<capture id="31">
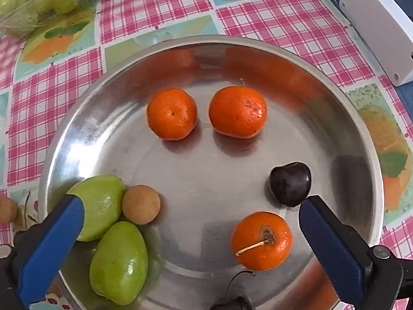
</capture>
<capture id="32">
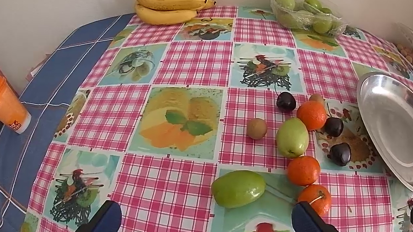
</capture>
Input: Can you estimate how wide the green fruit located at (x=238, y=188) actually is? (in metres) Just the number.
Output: 0.037
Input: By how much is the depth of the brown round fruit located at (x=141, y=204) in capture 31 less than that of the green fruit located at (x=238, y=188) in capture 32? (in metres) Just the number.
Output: 0.028
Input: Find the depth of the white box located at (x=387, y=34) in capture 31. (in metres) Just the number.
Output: 0.179
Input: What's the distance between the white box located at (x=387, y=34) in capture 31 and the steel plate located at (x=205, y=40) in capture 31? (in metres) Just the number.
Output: 0.172
